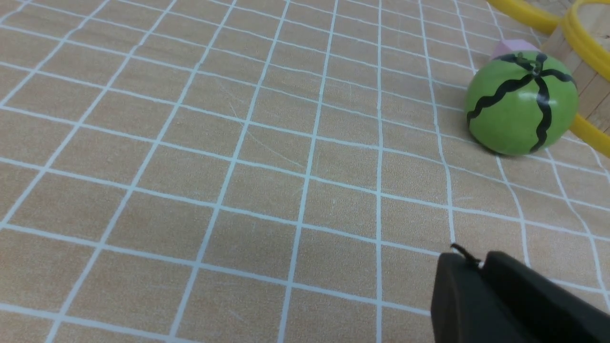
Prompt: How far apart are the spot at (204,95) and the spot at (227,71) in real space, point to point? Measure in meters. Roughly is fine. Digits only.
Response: 0.04

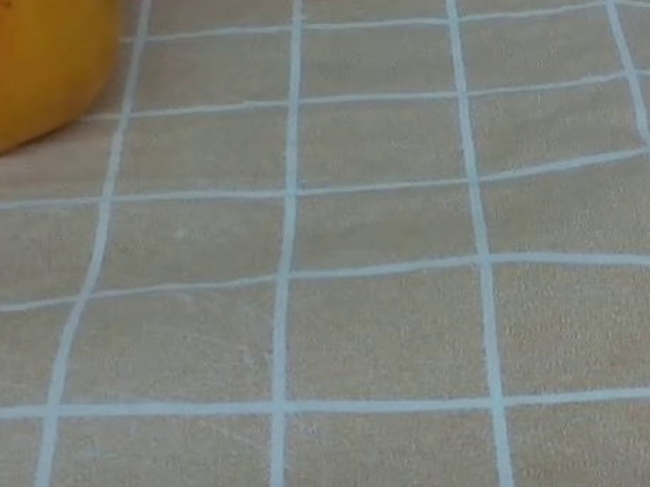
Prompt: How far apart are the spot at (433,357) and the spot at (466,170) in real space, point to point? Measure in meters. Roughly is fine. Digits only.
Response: 0.07

